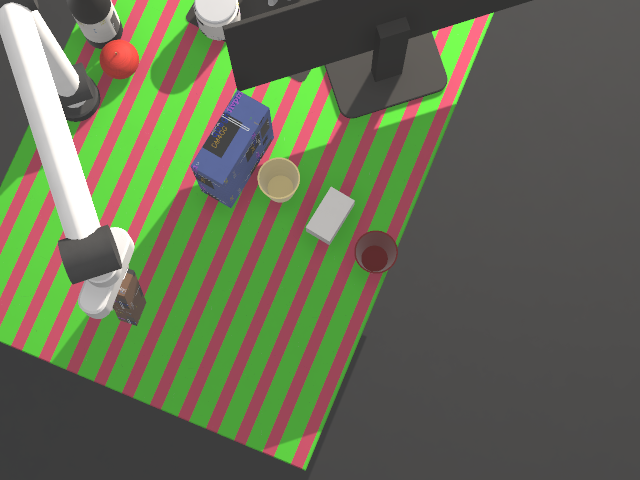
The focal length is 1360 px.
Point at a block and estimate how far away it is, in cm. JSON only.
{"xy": [330, 215], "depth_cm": 256.5}
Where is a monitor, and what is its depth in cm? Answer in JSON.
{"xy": [349, 35], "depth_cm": 238.8}
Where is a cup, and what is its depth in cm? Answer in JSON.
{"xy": [376, 252], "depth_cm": 259.2}
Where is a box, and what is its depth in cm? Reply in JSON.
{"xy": [233, 149], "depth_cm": 240.1}
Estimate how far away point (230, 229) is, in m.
2.605
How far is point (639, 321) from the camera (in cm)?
335.2
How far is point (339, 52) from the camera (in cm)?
246.8
